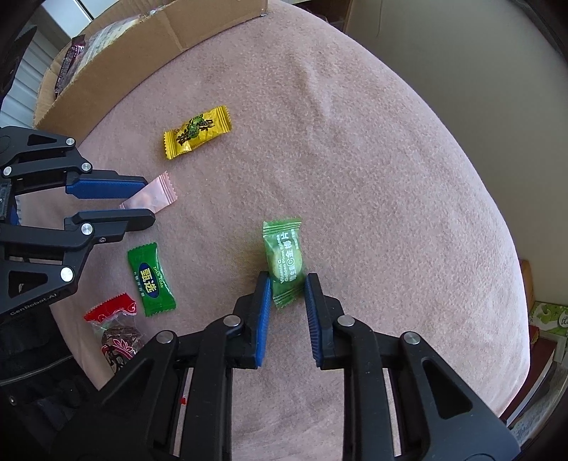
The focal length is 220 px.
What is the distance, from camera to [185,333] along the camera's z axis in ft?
0.404

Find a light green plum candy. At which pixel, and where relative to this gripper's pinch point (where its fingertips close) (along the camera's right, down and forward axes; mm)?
(285, 264), offset (0, -17, -17)

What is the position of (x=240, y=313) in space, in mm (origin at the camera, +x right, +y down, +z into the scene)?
(-18, 36, 85)

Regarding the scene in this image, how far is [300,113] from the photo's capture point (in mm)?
133

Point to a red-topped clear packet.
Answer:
(113, 328)

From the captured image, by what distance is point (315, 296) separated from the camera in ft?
0.311

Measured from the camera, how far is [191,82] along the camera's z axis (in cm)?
13.9

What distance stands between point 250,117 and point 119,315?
163 mm

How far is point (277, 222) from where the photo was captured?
117 mm

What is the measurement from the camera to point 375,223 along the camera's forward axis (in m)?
0.128

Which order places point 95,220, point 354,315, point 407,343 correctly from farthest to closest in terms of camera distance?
point 354,315
point 95,220
point 407,343

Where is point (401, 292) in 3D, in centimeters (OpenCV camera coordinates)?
(7.7, 4.2, 12.4)

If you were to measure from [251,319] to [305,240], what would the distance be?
62 millimetres

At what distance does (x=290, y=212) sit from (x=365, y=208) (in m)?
0.046

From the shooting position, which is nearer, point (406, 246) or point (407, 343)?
point (407, 343)

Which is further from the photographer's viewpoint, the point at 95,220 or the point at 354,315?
the point at 354,315

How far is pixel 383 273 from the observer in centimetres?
12.5

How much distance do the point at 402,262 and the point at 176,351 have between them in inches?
5.19

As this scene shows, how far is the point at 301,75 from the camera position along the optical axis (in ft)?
0.443
